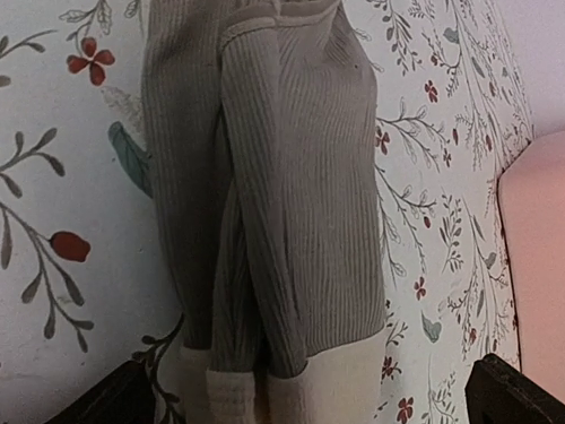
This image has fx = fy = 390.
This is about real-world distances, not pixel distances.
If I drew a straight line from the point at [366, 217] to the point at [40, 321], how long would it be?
Best guess: 4.2 in.
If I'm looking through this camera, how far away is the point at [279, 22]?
4.5 in or so.
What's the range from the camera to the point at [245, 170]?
Close to 3.9 in.
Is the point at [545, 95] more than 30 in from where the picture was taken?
no
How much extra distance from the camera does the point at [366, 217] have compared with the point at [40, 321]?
1.7 in behind.
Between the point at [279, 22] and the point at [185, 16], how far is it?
Roughly 1.3 in in a straight line.
